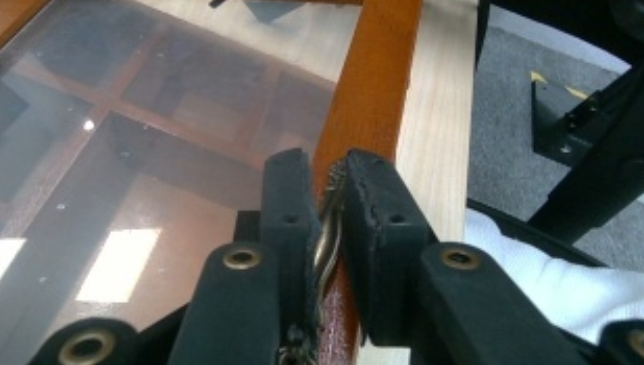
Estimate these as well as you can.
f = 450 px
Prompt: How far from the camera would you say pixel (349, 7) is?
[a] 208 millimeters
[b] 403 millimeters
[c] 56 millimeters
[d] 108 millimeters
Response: a

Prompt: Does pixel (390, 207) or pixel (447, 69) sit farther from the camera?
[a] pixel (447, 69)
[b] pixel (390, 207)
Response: a

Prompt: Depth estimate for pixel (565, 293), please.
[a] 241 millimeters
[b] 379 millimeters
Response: b

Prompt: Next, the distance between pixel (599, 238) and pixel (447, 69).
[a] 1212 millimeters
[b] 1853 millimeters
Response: a

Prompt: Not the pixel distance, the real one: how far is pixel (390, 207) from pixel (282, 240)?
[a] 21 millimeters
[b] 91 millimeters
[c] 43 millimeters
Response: a

